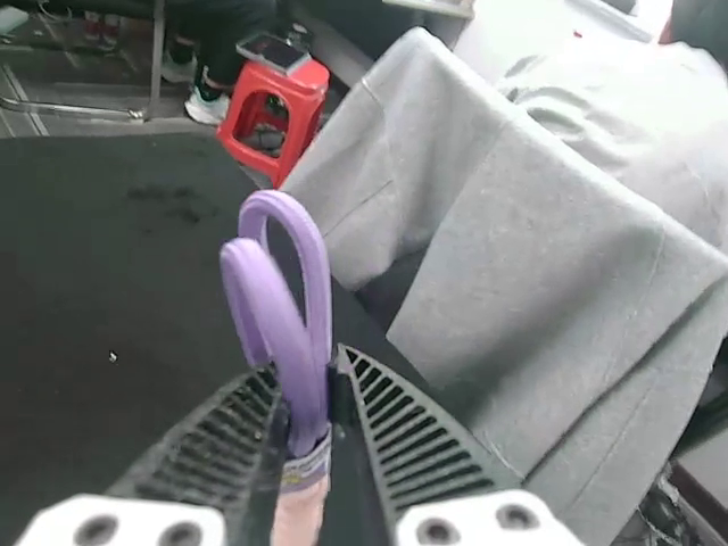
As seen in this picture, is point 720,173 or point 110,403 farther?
point 720,173

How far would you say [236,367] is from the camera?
465 millimetres

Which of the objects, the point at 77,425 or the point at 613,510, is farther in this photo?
the point at 613,510

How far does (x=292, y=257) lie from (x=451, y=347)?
227 millimetres

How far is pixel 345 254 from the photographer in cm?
72.2

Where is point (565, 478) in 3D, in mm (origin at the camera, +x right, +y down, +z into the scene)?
(241, 242, 593)

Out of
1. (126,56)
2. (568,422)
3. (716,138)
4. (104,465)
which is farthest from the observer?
(126,56)

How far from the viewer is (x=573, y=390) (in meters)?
0.564

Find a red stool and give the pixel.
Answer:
(274,96)

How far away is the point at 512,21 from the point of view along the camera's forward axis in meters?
1.723

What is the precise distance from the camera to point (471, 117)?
58.2 centimetres

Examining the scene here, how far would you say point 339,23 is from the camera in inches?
67.24

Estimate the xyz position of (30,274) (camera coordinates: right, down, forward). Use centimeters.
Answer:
(-28.9, 0.6, 45.7)

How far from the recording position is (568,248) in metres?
0.540

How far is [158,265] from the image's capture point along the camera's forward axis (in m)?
0.518

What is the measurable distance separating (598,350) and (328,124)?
0.455 meters

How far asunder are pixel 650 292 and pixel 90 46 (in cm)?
185.4

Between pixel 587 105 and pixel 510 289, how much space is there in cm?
32.0
